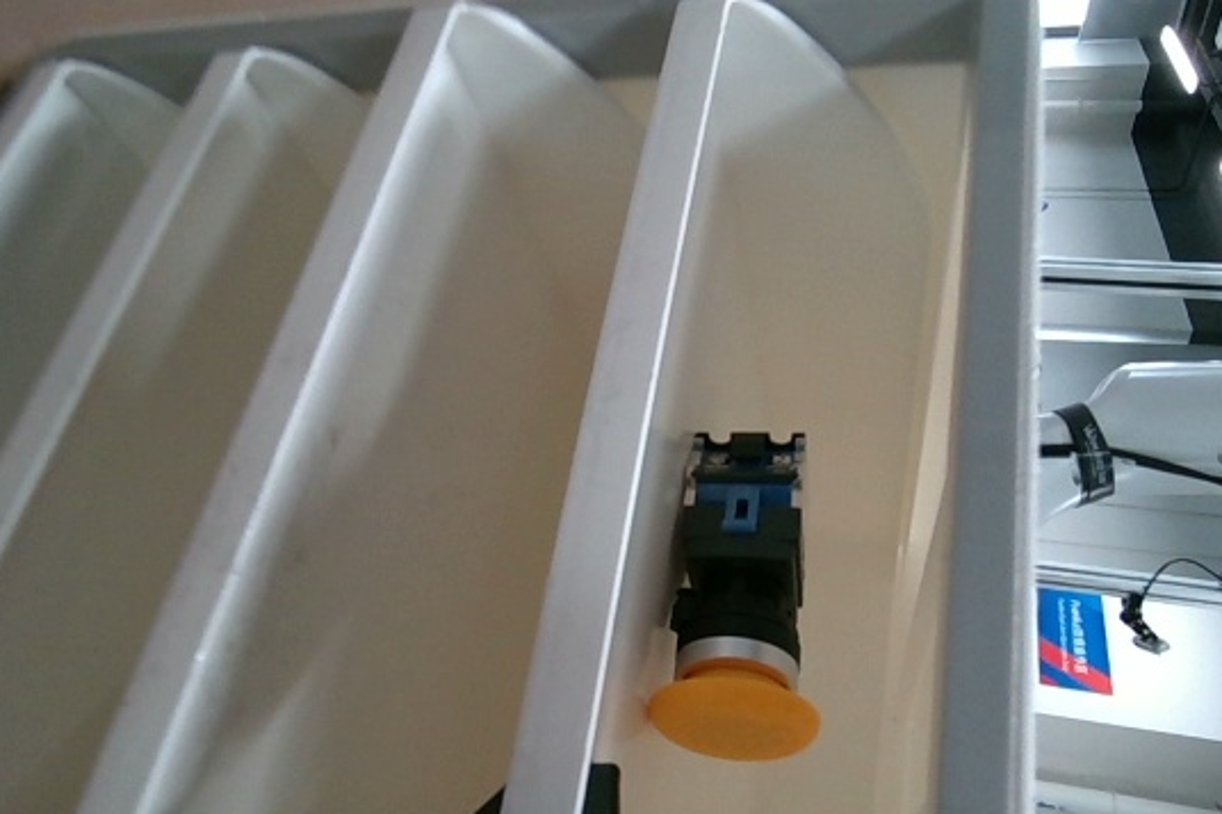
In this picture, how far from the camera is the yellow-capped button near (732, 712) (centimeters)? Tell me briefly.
About 19.7 cm.
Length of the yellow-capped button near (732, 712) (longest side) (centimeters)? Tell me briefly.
Roughly 3.5 cm.
